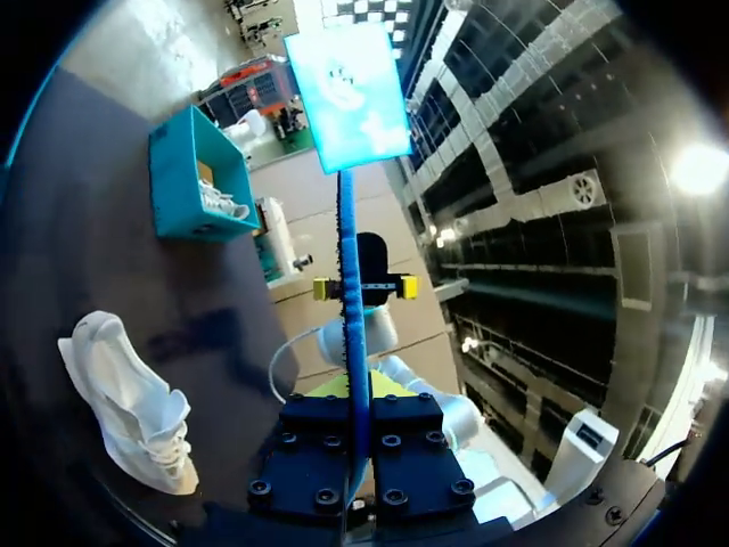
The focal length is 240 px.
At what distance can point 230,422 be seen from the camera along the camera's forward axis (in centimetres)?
42.8

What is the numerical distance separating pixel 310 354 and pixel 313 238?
118.2 centimetres

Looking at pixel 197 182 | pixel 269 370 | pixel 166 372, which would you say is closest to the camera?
pixel 166 372

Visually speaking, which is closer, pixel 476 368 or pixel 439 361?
pixel 439 361

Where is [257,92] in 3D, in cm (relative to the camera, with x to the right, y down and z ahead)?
(-127.5, -227.9, 208.5)

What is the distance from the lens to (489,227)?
16.861 feet

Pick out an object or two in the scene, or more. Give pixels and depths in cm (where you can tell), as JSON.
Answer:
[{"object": "shoe", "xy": [124, 393]}, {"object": "insole", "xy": [351, 285], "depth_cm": 8.8}]

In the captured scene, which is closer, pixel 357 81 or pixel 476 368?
pixel 357 81

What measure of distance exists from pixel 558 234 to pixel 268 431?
16.607 ft

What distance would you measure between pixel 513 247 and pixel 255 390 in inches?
223.91

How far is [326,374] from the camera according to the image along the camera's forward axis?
2240 millimetres

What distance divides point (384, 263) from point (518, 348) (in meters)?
6.328

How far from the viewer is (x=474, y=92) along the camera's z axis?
3541mm

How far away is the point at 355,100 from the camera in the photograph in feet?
3.994

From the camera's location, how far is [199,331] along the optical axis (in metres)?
0.458

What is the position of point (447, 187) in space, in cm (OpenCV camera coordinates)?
(241.1, -260.4, 620.8)

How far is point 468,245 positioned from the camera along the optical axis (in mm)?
6342

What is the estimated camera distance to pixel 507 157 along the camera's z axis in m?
3.856
